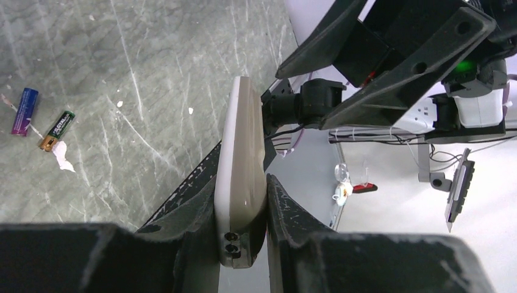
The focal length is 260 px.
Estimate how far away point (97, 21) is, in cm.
28.8
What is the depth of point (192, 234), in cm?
6.7
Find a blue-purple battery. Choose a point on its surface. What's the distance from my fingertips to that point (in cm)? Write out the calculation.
Where the fingertips would meet: at (247, 179), depth ≈ 14.9 cm
Blue-purple battery: at (27, 103), depth ≈ 23.0 cm
Ahead = object depth − fingertip depth = 23.0 − 14.9 = 8.1 cm
Right of the fingertips ≈ -19.8 cm
Down from the fingertips ≈ -5.7 cm
Straight-line distance = √(ahead² + right² + down²) = √(8.1² + (-19.8)² + (-5.7)²) = 22.1 cm
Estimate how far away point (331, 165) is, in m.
0.872
